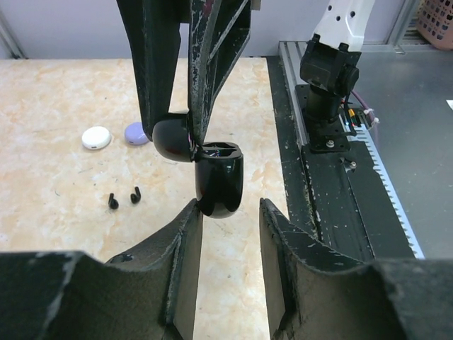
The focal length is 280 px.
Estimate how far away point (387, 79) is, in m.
0.62
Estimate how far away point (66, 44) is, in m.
0.75
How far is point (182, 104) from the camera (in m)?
0.58
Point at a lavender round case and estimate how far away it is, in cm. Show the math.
Location: (136, 132)
Opposite edges: (130, 124), (139, 145)
Span in pixels = sqrt((139 - 130)^2 + (145 - 124)^2) = 23 px
True span: about 4.4 cm
Distance = focal length * true span / span in pixels = 280 * 4.4 / 23 = 53.6 cm
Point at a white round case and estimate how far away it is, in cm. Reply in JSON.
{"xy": [95, 137], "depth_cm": 49.1}
